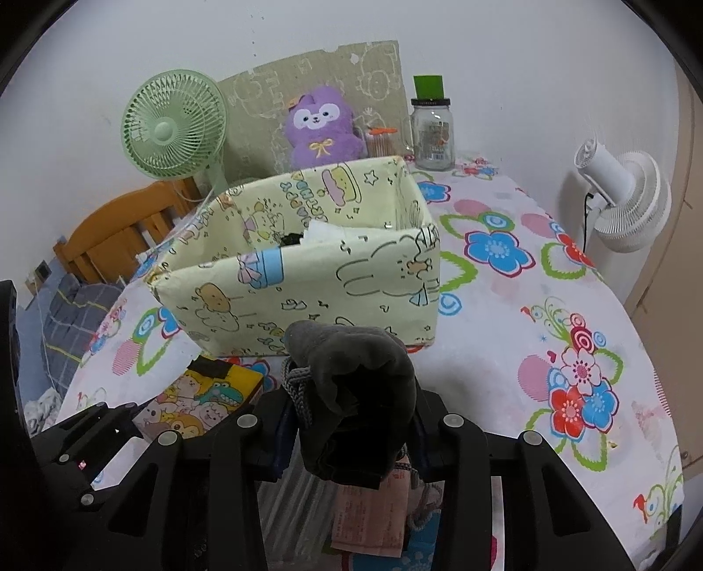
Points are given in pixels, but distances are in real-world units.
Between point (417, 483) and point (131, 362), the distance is 32.1 cm.
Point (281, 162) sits 57.5 cm from the camera.
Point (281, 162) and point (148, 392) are 56.4 cm apart.
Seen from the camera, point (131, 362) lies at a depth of 23.9 cm.
